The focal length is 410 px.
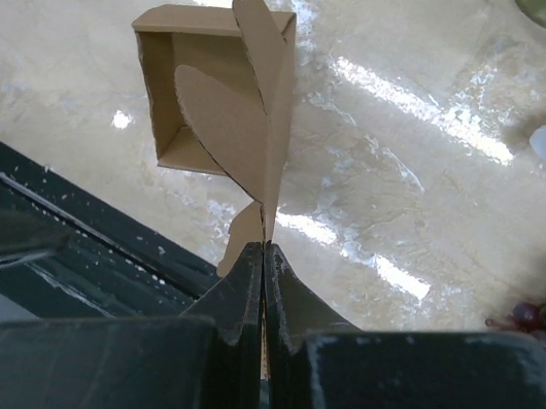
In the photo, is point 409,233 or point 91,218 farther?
point 91,218

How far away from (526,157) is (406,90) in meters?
0.113

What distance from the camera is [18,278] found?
0.422 m

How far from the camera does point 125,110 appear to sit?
0.379 metres

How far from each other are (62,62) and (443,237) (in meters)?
0.389

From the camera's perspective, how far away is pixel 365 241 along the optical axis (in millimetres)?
366

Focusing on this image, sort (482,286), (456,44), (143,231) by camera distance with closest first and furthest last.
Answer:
(456,44)
(482,286)
(143,231)

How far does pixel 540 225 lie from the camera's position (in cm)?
34.1

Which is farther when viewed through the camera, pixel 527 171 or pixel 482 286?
pixel 482 286

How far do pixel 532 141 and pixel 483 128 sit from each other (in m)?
0.039

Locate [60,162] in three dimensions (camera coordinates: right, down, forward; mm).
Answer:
(-213, -42, 400)

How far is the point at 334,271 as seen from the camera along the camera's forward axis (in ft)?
1.234

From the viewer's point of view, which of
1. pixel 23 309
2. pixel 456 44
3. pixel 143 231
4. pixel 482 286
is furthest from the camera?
pixel 23 309

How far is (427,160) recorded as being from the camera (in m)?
0.345

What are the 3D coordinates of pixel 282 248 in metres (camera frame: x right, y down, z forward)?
(0.009, 0.041, 0.380)

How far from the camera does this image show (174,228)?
39.3 centimetres

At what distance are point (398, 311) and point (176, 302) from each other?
213 mm

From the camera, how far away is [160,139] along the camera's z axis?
31.1 cm

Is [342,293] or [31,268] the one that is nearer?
[342,293]

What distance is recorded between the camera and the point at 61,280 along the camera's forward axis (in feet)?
1.371

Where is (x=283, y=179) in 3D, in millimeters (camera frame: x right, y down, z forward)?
(10, -22, 368)

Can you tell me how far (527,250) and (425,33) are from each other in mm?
202

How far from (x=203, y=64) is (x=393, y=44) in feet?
0.515
